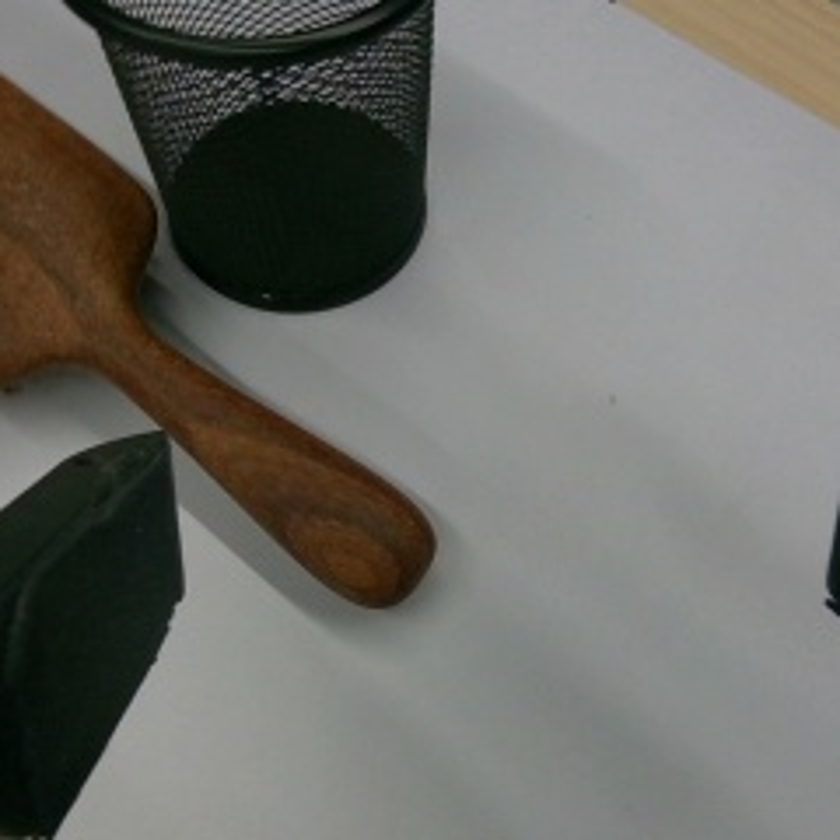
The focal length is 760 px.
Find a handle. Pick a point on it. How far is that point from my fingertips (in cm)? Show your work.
Where the fingertips would meet: pixel (495, 463), depth: about 11.2 cm
Handle: pixel (351, 530), depth: about 18.2 cm
Ahead = object depth - fingertip depth = 18.2 - 11.2 = 7.0 cm
Right of the fingertips: about -2.9 cm
Down from the fingertips: about 2.0 cm
Total distance = sqrt(ahead^2 + right^2 + down^2) = sqrt(7.0^2 + (-2.9)^2 + 2.0^2) = 7.8 cm
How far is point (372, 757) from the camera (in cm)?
18.3
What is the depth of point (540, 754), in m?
0.186
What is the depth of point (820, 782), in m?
0.187
